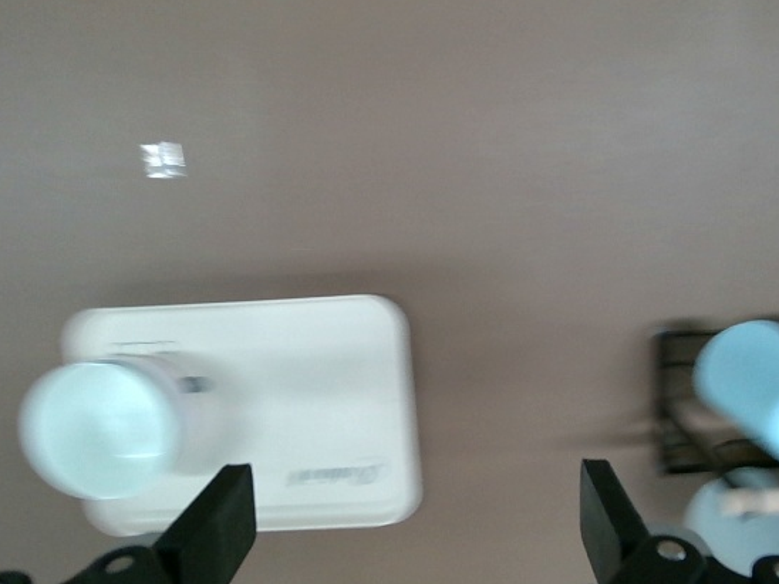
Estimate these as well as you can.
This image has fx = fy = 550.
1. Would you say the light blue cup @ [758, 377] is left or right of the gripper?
Confirmed: right.
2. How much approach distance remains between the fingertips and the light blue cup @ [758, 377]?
Close to 19 cm.
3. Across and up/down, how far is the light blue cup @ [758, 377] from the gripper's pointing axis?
The gripper should go 21 cm right and 3 cm down.
